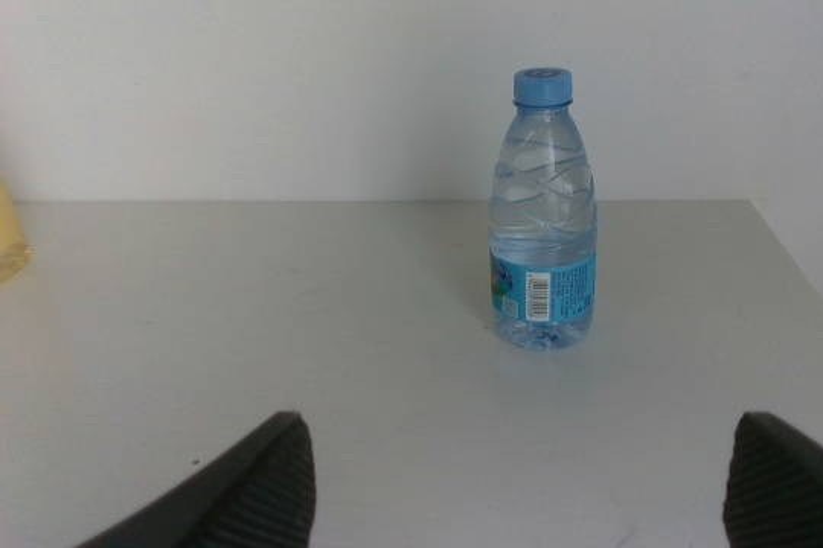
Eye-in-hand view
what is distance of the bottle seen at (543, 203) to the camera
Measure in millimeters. 368 mm
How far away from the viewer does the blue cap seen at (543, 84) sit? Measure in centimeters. 34.9 cm
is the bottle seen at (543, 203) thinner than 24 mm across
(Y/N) N
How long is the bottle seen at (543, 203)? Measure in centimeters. 15.9 cm
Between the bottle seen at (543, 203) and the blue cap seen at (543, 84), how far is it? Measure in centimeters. 6.1 cm
